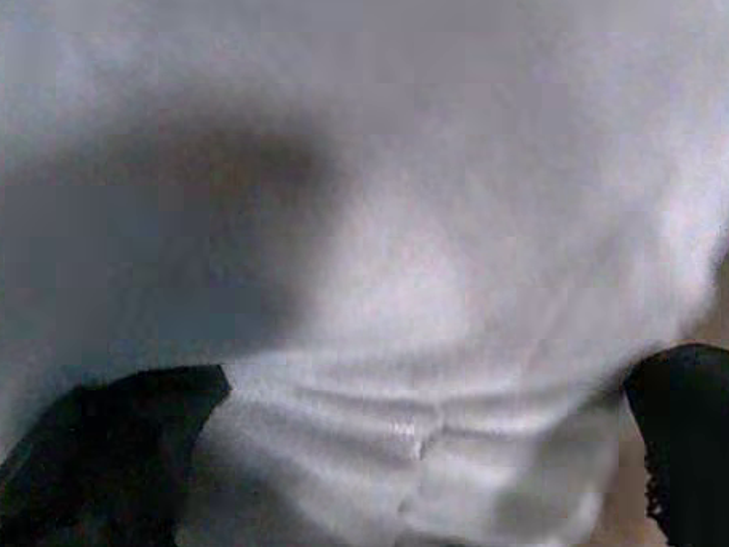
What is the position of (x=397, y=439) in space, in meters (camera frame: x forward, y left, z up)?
(0.099, -0.005, -0.026)

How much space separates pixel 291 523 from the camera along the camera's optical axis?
105 millimetres

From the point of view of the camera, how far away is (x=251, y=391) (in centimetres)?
8.9

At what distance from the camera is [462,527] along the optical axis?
108 millimetres

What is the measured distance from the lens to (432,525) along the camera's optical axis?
4.26 inches

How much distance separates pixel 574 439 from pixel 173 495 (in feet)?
0.203

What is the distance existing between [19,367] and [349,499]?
5.5 centimetres

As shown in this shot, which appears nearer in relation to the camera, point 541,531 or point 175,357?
point 175,357

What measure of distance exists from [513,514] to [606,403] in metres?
0.026

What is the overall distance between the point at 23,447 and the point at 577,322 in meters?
0.071

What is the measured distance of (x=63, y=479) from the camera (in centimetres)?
6.5

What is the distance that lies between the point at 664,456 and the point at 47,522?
7.7 centimetres

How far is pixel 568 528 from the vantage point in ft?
0.359

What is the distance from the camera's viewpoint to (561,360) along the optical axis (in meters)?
0.092

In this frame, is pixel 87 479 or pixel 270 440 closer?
pixel 87 479

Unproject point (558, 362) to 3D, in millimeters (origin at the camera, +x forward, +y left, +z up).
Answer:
(92, -28, -13)

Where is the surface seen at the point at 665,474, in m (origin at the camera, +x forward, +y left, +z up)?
(0.088, -0.042, -0.028)

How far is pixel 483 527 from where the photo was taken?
4.25 inches

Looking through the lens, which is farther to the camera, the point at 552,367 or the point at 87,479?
the point at 552,367

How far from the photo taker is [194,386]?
0.081 meters

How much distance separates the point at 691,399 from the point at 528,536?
0.040 m
